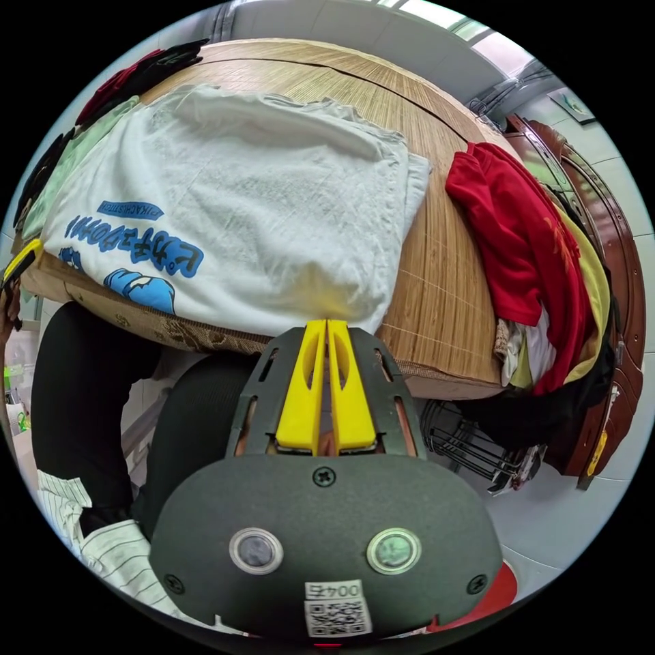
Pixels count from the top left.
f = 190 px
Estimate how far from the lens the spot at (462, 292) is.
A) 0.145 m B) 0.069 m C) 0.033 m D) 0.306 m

D) 0.306 m

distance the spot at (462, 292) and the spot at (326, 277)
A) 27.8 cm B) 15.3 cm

A) 27.8 cm

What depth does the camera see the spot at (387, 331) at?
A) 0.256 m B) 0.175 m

A) 0.256 m

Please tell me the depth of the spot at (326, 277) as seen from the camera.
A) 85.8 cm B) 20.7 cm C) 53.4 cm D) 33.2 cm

B) 20.7 cm

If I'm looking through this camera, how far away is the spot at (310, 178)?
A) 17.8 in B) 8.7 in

B) 8.7 in

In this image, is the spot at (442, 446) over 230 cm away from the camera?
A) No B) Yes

A) No

